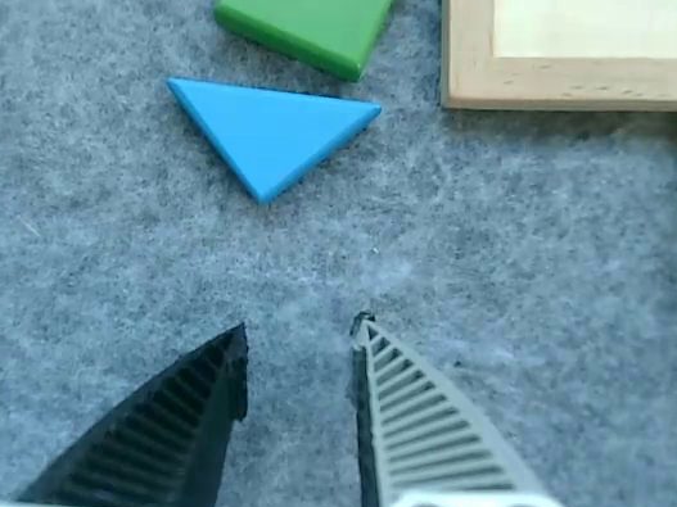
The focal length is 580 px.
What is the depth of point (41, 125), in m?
0.13
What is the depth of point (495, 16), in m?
0.12
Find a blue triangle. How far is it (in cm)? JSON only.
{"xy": [271, 128], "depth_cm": 12.2}
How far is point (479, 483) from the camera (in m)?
0.08
